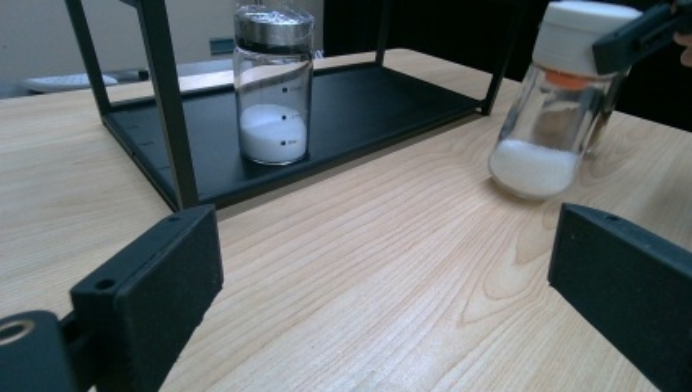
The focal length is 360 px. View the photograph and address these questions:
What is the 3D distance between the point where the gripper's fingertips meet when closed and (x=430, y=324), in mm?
140

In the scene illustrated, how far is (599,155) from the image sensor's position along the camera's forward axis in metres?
0.469

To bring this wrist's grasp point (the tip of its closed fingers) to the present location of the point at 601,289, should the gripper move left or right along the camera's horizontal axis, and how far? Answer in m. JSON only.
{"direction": "right", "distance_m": 0.051}

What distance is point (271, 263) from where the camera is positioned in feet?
0.837

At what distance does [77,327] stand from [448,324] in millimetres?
208

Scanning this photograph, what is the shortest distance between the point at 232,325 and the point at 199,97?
361 mm

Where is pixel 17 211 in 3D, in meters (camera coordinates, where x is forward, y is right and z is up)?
(0.275, -0.257, -0.012)

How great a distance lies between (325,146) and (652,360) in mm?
344

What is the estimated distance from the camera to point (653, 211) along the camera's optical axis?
0.361 meters

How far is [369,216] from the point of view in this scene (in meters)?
0.314

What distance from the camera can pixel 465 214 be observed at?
1.081 ft

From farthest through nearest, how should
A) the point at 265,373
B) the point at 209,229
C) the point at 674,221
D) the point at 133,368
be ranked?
the point at 674,221 > the point at 265,373 > the point at 209,229 > the point at 133,368

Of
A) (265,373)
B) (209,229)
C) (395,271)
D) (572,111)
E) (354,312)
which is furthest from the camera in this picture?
(572,111)

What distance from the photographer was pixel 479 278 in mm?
262

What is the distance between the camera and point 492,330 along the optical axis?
224mm

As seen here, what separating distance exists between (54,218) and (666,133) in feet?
2.670

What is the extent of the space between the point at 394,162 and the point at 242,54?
0.195 m

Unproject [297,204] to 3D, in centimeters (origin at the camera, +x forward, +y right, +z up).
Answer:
(31.9, -4.3, -0.7)

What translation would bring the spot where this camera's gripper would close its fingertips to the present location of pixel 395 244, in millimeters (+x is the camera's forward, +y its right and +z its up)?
(172, 30, -31)

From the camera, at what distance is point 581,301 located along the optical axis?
8.9cm

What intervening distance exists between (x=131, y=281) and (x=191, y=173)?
8.08 inches

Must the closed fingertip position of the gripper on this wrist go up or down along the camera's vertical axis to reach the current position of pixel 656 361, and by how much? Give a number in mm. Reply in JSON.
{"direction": "down", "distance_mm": 25}

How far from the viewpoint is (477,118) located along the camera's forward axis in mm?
552

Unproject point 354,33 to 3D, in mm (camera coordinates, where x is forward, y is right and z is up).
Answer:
(1491, 37, 688)

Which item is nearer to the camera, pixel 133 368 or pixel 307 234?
pixel 133 368

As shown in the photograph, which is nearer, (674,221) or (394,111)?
(674,221)

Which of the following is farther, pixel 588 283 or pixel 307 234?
pixel 307 234
